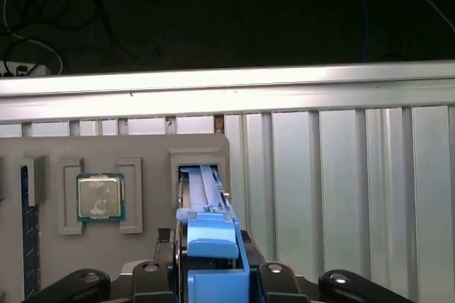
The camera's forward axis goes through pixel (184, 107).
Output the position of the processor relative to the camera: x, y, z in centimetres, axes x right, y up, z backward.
(-6.5, -7.0, -27.3)

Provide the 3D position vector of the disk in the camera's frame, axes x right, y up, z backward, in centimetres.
(1.0, -4.9, -12.4)

